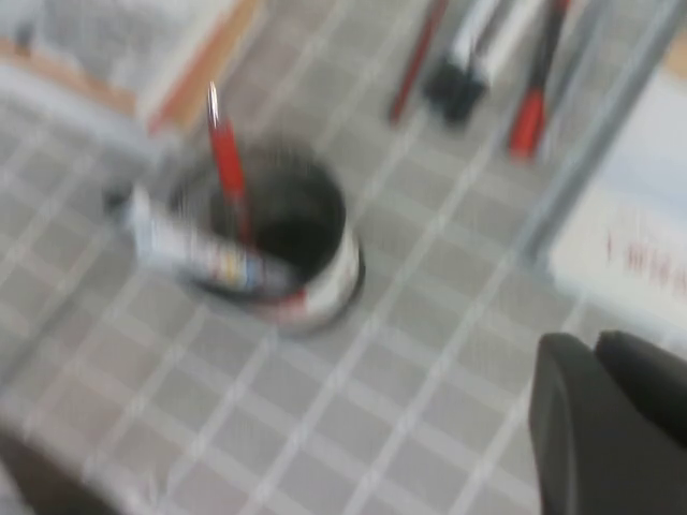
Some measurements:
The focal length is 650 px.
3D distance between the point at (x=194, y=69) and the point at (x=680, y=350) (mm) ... 343
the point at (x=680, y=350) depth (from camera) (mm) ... 352
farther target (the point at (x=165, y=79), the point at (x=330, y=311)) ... point at (x=165, y=79)
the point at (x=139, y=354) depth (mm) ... 404
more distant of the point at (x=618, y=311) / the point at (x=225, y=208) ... point at (x=618, y=311)
